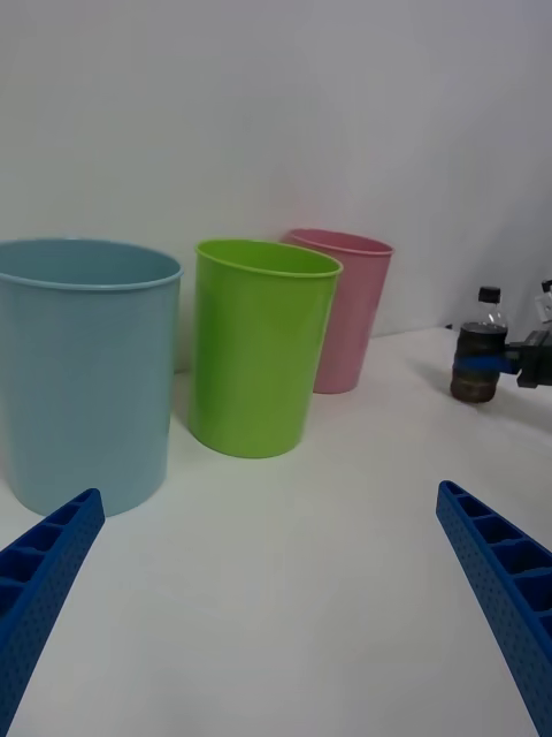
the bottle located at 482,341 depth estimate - 0.657 m
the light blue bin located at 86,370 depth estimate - 0.320 m
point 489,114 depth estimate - 0.791 m
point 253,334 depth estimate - 0.429 m
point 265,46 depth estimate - 0.515 m
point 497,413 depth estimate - 0.666 m
